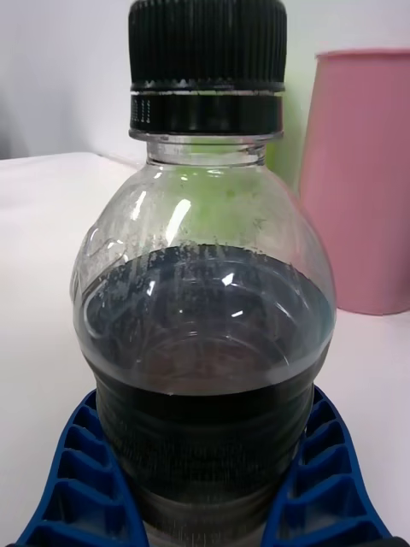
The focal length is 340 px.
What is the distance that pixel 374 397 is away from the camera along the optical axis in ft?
0.793

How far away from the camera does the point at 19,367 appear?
0.823ft

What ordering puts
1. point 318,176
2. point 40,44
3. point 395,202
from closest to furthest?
point 395,202
point 318,176
point 40,44

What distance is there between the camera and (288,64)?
46.6 centimetres

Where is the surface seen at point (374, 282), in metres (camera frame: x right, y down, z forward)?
(0.162, 0.006, 0.312)

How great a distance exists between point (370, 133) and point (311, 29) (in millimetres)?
267

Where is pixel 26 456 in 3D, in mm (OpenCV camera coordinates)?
(-102, 105, 192)

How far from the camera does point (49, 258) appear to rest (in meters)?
0.401

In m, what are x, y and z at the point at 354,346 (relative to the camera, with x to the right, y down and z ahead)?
(0.132, 0.061, 0.288)

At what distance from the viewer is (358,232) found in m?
0.297

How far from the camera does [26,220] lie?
502 mm

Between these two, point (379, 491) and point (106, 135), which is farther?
point (106, 135)

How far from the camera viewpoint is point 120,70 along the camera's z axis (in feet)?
2.419

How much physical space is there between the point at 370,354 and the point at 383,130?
180mm

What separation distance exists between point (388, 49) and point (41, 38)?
1.064 m

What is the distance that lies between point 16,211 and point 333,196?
0.476 m

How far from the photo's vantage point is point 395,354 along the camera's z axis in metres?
0.282

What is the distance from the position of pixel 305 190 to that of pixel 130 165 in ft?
1.958

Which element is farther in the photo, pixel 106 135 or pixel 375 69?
pixel 106 135

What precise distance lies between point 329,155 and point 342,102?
0.141 feet

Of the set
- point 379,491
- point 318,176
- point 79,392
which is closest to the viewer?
point 379,491

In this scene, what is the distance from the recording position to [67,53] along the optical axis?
87.2cm

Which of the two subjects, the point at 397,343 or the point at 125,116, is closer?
the point at 397,343
